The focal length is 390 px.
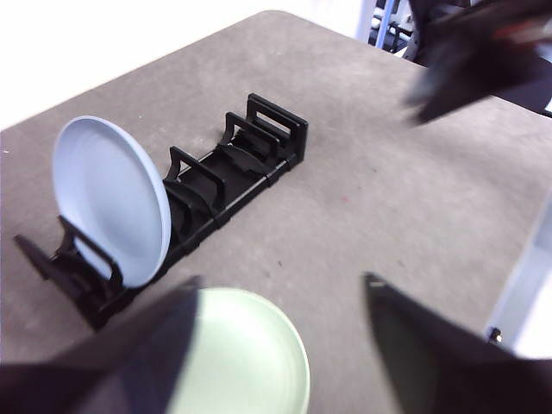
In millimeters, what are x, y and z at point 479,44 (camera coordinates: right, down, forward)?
(143, -118, 285)

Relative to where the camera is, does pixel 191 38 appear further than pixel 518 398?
Yes

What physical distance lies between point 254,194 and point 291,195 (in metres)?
0.058

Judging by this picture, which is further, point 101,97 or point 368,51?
point 368,51

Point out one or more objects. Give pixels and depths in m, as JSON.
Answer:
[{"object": "blue plate", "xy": [108, 193], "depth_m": 0.467}, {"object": "green plate", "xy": [245, 363], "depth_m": 0.433}, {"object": "rack", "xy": [260, 147], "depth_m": 0.648}]

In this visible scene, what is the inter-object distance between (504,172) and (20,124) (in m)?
0.834

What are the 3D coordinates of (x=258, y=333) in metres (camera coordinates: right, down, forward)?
(-0.028, 0.145, 0.452)

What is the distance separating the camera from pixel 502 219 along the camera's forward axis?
59.7 centimetres

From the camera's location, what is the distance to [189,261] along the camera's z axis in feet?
1.706

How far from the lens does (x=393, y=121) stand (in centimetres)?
74.7

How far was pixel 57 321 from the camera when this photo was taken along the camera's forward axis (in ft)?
1.501

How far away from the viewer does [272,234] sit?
55.5 cm

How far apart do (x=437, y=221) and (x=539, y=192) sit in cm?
19.8

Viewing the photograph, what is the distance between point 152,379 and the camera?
0.095 metres

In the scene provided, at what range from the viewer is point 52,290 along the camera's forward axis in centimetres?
48.3

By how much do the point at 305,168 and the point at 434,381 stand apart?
571mm

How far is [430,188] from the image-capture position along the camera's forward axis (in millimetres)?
632
